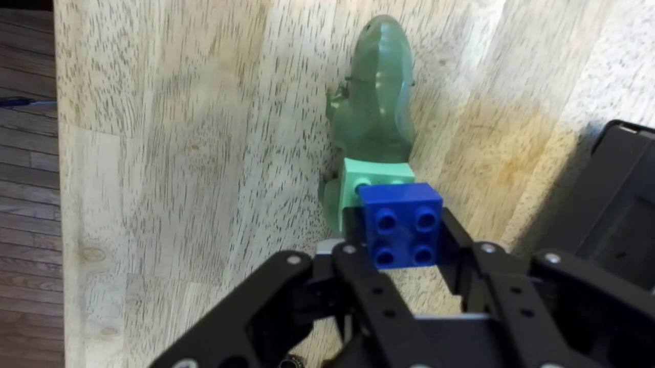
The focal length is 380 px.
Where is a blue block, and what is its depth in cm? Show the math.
Pixel: (400, 225)
Edges: (399, 184), (404, 268)
Apparent size = √((404 - 399)² + (268 - 184)²) = 84 px
True size ≈ 3.5 cm
Distance from the camera = focal length × true size / apparent size = 380 × 3.5 / 84 = 15.8 cm
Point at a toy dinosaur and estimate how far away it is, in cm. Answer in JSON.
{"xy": [380, 102], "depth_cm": 17.6}
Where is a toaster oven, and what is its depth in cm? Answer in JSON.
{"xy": [614, 204], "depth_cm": 21.2}
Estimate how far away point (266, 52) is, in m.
0.209
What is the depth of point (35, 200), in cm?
119.0
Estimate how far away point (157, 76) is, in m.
0.209
